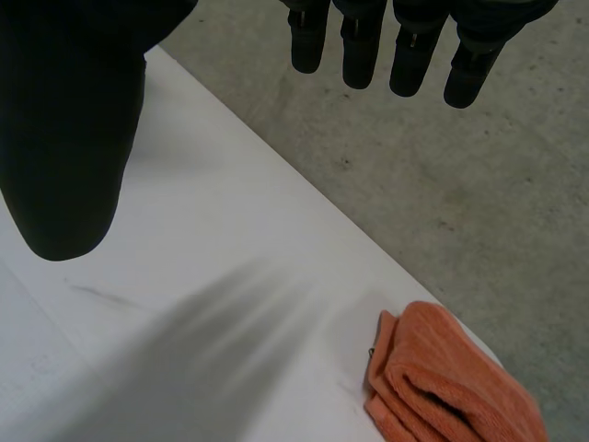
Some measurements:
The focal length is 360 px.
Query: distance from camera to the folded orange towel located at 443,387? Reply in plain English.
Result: The z-distance from the camera to the folded orange towel located at 443,387 is 27.9 cm.
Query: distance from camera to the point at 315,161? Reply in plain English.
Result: The z-distance from the camera to the point at 315,161 is 70.0 cm.
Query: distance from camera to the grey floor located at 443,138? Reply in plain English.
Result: The z-distance from the camera to the grey floor located at 443,138 is 60.2 cm.
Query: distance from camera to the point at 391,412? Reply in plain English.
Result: The z-distance from the camera to the point at 391,412 is 30.1 cm.
